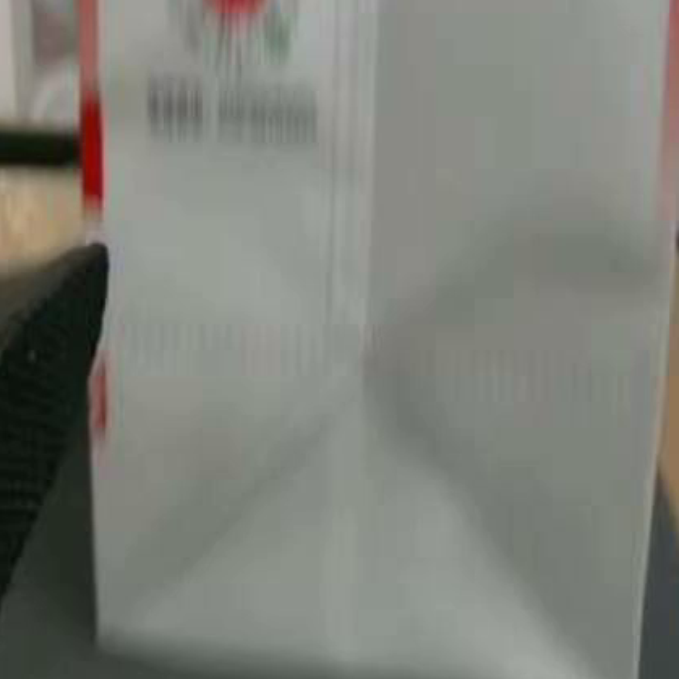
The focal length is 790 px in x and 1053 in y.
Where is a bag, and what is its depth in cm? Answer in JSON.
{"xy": [389, 216], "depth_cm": 25.1}
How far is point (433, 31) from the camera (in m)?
0.240
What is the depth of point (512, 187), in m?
0.240
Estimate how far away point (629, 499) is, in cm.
24.7
